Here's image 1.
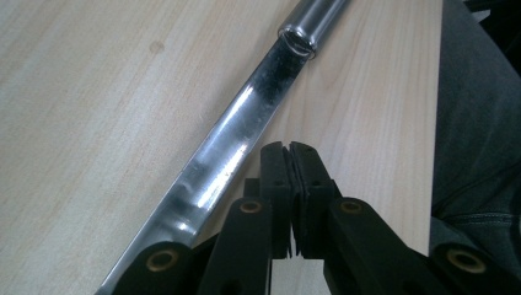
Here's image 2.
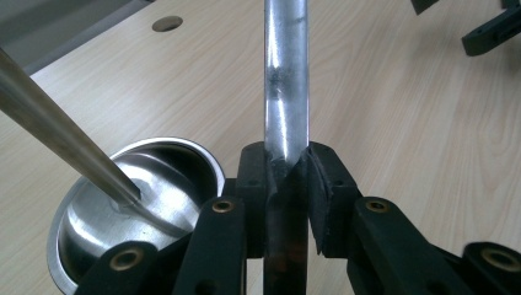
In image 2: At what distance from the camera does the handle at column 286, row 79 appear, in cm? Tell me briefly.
About 9.0 cm.
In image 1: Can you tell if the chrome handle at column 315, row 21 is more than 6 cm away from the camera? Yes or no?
yes
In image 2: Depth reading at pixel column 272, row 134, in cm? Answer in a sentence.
Its depth is about 9.0 cm.
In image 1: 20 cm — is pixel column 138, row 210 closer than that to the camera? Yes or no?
yes
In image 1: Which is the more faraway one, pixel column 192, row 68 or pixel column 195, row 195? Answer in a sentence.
I think pixel column 192, row 68.
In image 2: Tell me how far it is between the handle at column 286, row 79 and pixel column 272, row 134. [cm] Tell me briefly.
roughly 1.9 cm
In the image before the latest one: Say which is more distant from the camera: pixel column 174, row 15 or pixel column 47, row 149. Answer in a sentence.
The more distant is pixel column 174, row 15.
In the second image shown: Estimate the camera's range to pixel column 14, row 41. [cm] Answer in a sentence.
Pixel column 14, row 41 sits about 105.4 cm away.
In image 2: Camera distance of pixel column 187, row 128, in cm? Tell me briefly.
Roughly 26.9 cm.
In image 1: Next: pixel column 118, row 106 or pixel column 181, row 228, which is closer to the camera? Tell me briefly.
Pixel column 181, row 228, by the look of it.
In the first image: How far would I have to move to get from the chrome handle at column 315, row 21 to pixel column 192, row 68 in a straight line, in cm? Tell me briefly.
Approximately 6.4 cm.
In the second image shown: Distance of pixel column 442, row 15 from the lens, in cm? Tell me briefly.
Roughly 35.4 cm from the viewpoint.
